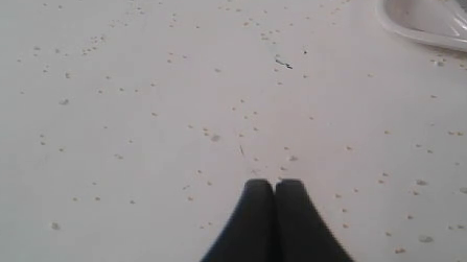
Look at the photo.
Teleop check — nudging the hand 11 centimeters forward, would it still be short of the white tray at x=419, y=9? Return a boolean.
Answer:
true
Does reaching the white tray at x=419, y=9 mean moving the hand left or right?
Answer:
right
